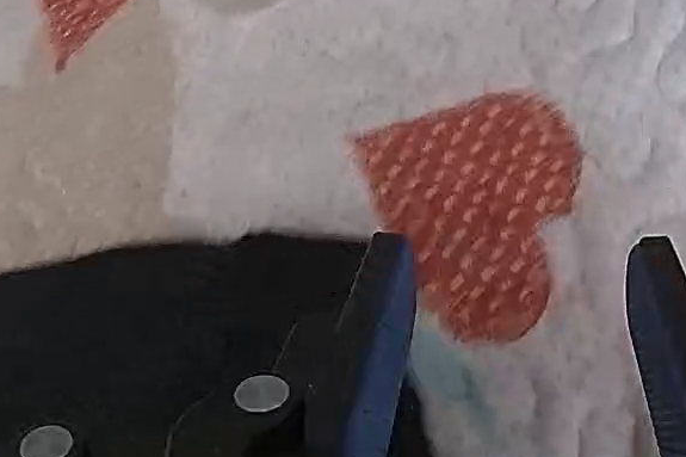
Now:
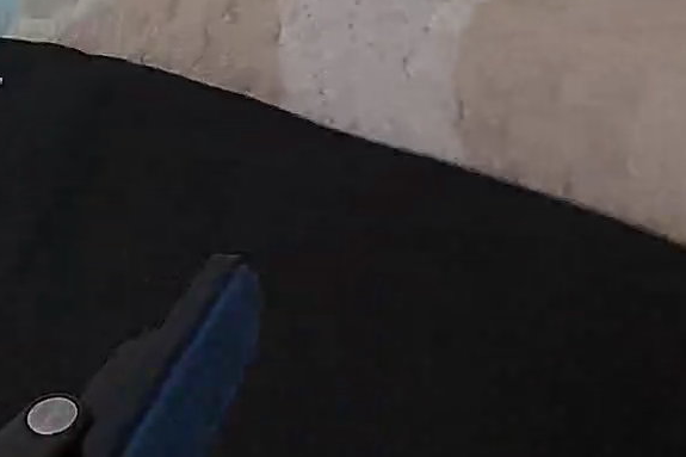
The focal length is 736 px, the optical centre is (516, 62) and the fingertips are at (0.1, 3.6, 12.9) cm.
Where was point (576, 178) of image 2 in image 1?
[5, 255]
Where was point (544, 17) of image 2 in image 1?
out of view
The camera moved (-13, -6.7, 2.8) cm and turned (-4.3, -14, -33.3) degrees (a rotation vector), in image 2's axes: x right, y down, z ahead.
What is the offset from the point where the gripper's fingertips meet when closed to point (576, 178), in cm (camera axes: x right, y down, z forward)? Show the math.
Same point in image 1: (5, 255)
Lens distortion: too large to triangulate
Depth ≈ 18.8 cm
Right of the camera = (x − centre x) × depth ÷ focal length = (576 − 516) × 18.8 ÷ 736 = 1.5 cm
Down from the camera = (y − centre y) × depth ÷ focal length = (178 − 62) × 18.8 ÷ 736 = 3.0 cm
Offset = (right, down, depth) − fingertips = (1.5, 3.0, 18.8) − (0.1, 3.6, 12.9) = (1.4, -0.6, 5.9) cm
Between the fingers? no
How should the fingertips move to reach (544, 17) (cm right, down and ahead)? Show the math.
Same point in image 1: out of view, so can't triangulate
Depth ≈ 21.4 cm
Right of the camera = (x − centre x) × depth ÷ focal length = (544 − 516) × 21.4 ÷ 736 = 0.8 cm
Down from the camera = (y − centre y) × depth ÷ focal length = (17 − 62) × 21.4 ÷ 736 = -1.3 cm
Offset = (right, down, depth) − fingertips = (0.8, -1.3, 21.4) − (0.1, 3.6, 12.9) = (0.7, -4.9, 8.5) cm
Between the fingers? no
